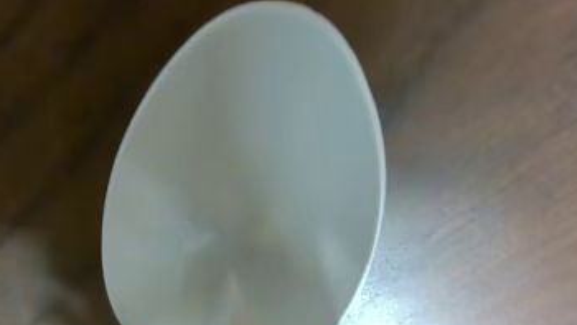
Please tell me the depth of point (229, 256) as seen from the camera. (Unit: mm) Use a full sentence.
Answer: The estimated depth of point (229, 256) from the camera is 78 millimetres.
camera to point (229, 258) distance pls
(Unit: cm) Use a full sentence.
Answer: The camera sees point (229, 258) at a depth of 7.8 centimetres.
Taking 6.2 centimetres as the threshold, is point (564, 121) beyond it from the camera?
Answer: Yes.
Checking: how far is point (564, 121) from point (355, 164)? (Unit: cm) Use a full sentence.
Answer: The Euclidean distance from point (564, 121) to point (355, 164) measures 3.3 centimetres.
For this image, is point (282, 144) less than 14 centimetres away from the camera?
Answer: Yes.
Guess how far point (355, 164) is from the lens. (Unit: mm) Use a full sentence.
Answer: From where the picture was taken, point (355, 164) is about 76 millimetres away.
